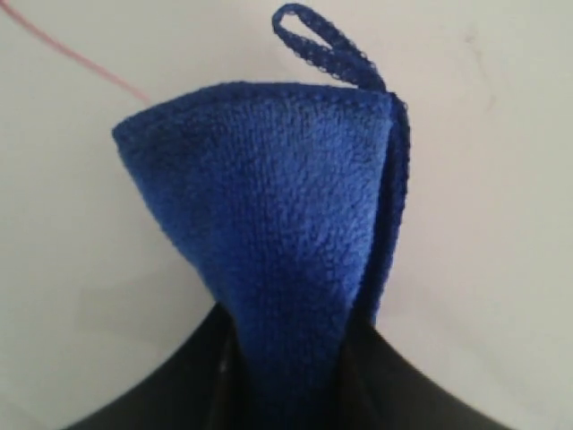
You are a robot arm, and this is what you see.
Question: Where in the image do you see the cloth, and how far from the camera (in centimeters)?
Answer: 286,216, 8.5 cm

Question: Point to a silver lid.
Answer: There isn't a silver lid in this view.

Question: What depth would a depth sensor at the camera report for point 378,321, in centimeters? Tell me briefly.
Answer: Roughly 14.7 cm from the viewpoint.

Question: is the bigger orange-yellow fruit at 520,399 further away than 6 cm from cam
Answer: I can't tell, because I don't see any bigger orange-yellow fruit.

